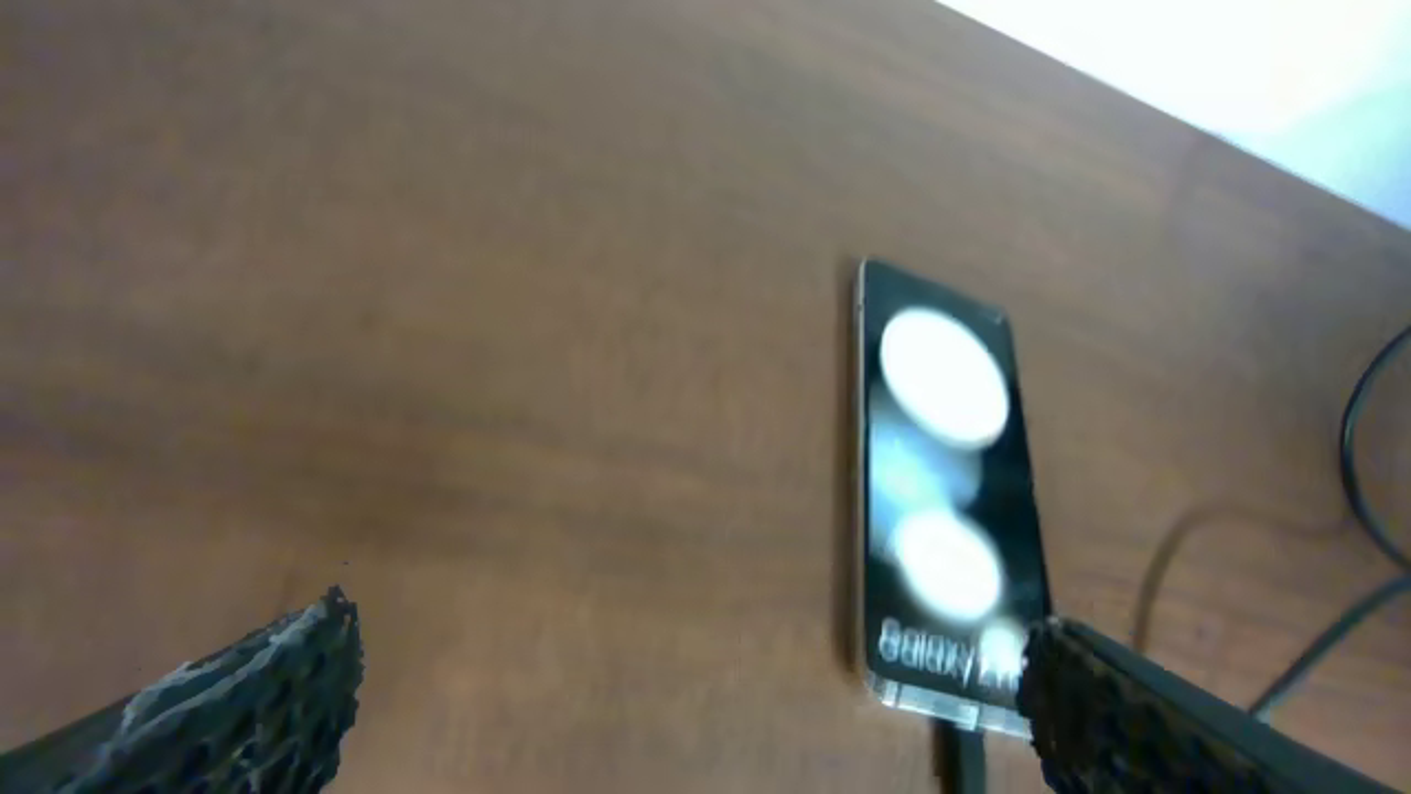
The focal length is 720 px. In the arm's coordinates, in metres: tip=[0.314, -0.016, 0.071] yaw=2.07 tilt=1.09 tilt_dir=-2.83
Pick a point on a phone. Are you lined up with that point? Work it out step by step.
Phone: pixel (953, 497)
Spot straight below the gripper: (571, 748)
Offset right in the image ≈ 0.119 m
Offset up in the image ≈ 0.084 m
Image right, in the arm's axes = (cos(yaw), sin(yaw)) = (cos(2.07), sin(2.07)) = (-0.479, 0.878)
Image up, in the arm's axes = (-sin(yaw), cos(yaw)) = (-0.878, -0.479)
Move = offset right × image right + offset up × image up = 0.119 × (-0.479, 0.878) + 0.084 × (-0.878, -0.479) = (-0.131, 0.064) m
Goal = tip + move = (0.314, -0.016) + (-0.131, 0.064) = (0.183, 0.048) m
Length of the move = √((-0.131)² + 0.064²) = 0.146 m
Lined up (within 0.02 m)? 0.146 ≥ 0.02, so no
